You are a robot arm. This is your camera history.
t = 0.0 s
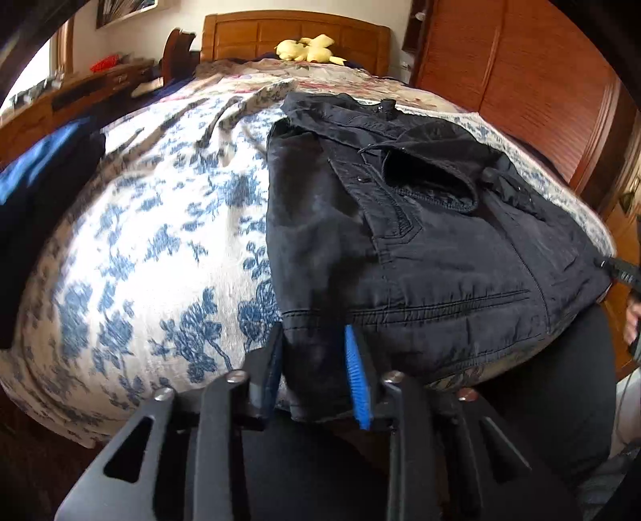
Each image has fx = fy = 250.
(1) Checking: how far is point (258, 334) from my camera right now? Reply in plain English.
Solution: Point (258, 334) appears at a camera distance of 12.0 cm.
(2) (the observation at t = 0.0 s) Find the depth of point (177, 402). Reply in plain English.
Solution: The distance between the lens and point (177, 402) is 6.2 cm.
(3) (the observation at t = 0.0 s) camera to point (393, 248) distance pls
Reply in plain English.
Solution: The estimated depth of point (393, 248) from the camera is 15.1 cm.
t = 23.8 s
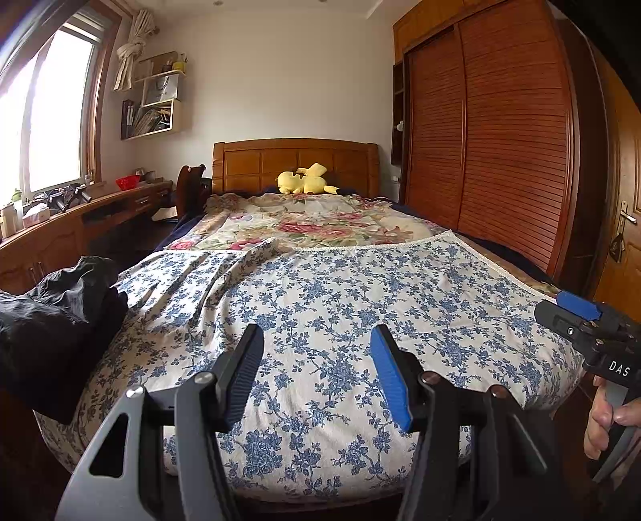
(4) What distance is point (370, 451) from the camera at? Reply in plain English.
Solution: Seen from the camera, point (370, 451) lies at a depth of 23.3 cm.
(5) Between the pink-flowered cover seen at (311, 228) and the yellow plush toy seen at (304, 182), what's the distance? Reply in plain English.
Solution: From the pink-flowered cover seen at (311, 228) to the yellow plush toy seen at (304, 182) it is 74.4 cm.
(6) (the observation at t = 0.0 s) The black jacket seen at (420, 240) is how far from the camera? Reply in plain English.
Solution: From the look of it, the black jacket seen at (420, 240) is 16.0 cm from the camera.
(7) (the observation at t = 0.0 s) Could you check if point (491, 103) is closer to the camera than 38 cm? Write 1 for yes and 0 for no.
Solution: 0
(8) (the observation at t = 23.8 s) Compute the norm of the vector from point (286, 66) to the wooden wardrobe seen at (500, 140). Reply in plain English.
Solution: The Euclidean distance from point (286, 66) to the wooden wardrobe seen at (500, 140) measures 183.5 cm.
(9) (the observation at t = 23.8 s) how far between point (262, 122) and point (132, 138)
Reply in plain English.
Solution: The direct distance between point (262, 122) and point (132, 138) works out to 118.6 cm.
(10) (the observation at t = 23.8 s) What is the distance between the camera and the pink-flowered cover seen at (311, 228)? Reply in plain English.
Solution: Along the camera's viewing axis, the pink-flowered cover seen at (311, 228) is 123.2 cm out.
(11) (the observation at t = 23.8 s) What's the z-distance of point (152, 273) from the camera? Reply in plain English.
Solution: The photo places point (152, 273) at a depth of 67.4 cm.
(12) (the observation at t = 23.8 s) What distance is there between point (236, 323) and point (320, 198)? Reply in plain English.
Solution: Point (236, 323) and point (320, 198) sit about 140.6 cm from each other.
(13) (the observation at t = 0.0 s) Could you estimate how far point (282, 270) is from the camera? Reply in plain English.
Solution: From where the picture was taken, point (282, 270) is about 12.4 cm away.
